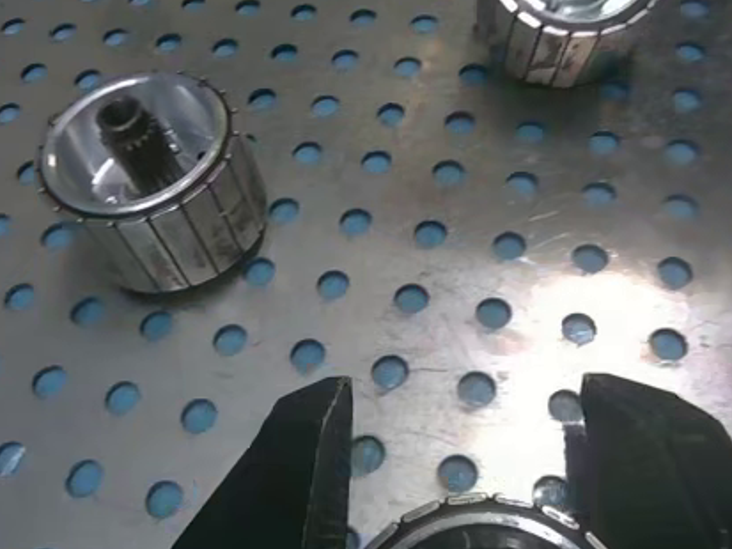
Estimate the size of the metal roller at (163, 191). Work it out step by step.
Actual size ≈ 3.9 cm
Endpoints: (101, 88), (214, 276)
Size in the image = √((214 - 101)² + (276 - 88)²) = 219 px
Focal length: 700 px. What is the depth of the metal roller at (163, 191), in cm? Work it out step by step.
Distance = focal length × actual size / size in the image = 700 × 3.9 / 219 = 12.5 cm
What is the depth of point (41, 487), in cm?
11.6
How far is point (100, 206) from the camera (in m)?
0.115
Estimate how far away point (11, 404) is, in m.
0.125
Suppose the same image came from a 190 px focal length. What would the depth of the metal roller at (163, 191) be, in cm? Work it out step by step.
Distance = focal length × actual size / size in the image = 190 × 3.9 / 219 = 3.4 cm
